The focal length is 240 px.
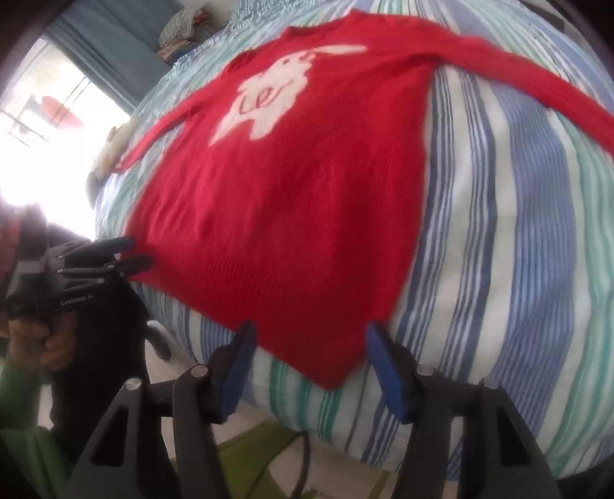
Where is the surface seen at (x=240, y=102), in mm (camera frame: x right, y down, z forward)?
(-85, -193, 228)

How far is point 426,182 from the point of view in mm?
119

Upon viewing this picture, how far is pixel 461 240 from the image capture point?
10.0 centimetres

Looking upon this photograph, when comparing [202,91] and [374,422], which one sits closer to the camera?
[374,422]

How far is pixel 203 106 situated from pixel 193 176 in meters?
0.172

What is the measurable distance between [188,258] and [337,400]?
0.148 m

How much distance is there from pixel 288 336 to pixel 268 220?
0.245 feet

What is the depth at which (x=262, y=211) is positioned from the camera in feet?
0.509

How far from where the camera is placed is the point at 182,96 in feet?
1.201

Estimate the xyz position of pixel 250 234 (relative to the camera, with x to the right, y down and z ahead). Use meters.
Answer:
(-0.040, -0.019, 0.153)

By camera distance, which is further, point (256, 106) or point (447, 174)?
point (256, 106)

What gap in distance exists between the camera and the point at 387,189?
0.127 m

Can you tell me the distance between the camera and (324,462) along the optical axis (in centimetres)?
61.5

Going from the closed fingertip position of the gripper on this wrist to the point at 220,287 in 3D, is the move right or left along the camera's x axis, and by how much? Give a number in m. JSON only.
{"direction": "left", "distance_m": 0.062}

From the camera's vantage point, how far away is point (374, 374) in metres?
0.108

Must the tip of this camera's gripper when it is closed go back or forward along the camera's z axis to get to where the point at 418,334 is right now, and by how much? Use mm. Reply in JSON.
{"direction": "back", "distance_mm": 27}

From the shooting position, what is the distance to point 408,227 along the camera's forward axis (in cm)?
11.7

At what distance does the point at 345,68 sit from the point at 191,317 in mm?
271

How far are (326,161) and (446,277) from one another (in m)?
0.105

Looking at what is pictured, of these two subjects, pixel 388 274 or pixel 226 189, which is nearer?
pixel 388 274

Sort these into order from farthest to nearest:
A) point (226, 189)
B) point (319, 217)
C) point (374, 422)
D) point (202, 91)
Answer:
point (202, 91), point (226, 189), point (319, 217), point (374, 422)

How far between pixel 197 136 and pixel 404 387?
0.323 metres

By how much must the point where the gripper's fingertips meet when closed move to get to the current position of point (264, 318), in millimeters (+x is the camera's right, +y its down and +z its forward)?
(-28, -4, 6)

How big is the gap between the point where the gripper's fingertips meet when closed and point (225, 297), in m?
0.062

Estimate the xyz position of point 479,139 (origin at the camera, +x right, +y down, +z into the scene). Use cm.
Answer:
(10.7, -7.8, 10.6)

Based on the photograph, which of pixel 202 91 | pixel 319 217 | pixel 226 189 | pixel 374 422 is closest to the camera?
pixel 374 422

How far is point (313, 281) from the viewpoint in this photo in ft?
0.424
